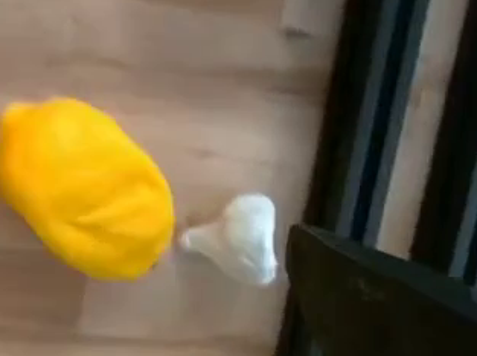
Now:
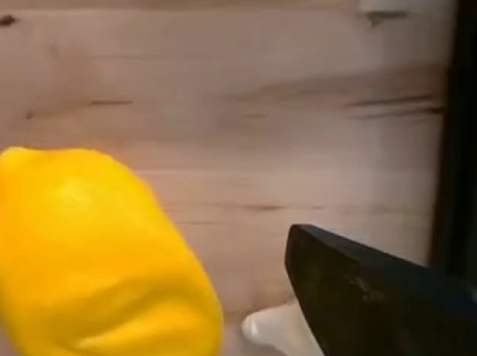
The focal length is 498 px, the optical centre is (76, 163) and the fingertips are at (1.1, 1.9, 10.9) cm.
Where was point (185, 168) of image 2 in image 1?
[154, 116]
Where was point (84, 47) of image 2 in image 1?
[97, 20]
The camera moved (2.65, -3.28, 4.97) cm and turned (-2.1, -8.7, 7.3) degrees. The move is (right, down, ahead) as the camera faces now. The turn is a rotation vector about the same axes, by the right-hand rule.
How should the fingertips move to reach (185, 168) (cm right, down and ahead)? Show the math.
In image 1: (154, 116)
Lens distortion: small
Corrected for the turn = (154, 116) rotated by (2.1, 8.7, -7.3) degrees = (226, 81)
Parallax in y = 81 − 168 = -87 px
Pixels from centre = 81 − 163 = -82 px
Depth = (focal length × move down − pixels from centre × move ahead) ÷ parallax = (498 × (-3.28) − (-82) × 4.97) ÷ (-87) = (-1633.44 − (-407.54)) ÷ (-87) = -1225.9 ÷ (-87) = 14.1 cm
Right of the camera = (x − centre x) × depth ÷ focal length = (185 − 76) × 14.1 ÷ 498 = 3.1 cm
Down from the camera = (y − centre y) × depth ÷ focal length = (168 − 163) × 14.1 ÷ 498 = 0.1 cm
Offset = (right, down, depth) − fingertips = (3.1, 0.1, 14.1) − (1.1, 1.9, 10.9) = (2.0, -1.8, 3.2) cm
Between the fingers? no
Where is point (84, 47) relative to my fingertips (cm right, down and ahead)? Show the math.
In image 1: (97, 20)
Lens distortion: small
Corrected for the turn = (97, 20) rotated by (2.1, 8.7, -7.3) degrees = (154, -9)
Parallax in x = 154 − 84 = 70 px
Pixels from centre = 154 − 76 = 78 px
Depth = (focal length × move right − pixels from centre × move ahead) ÷ parallax = (498 × 2.65 − 78 × 4.97) ÷ 70 = (1319.7 − 387.66) ÷ 70 = 932.04 ÷ 70 = 13.3 cm
Right of the camera = (x − centre x) × depth ÷ focal length = (84 − 76) × 13.3 ÷ 498 = 0.2 cm
Down from the camera = (y − centre y) × depth ÷ focal length = (47 − 163) × 13.3 ÷ 498 = -3.1 cm
Offset = (right, down, depth) − fingertips = (0.2, -3.1, 13.3) − (1.1, 1.9, 10.9) = (-0.9, -5.0, 2.4) cm
Between the fingers? no
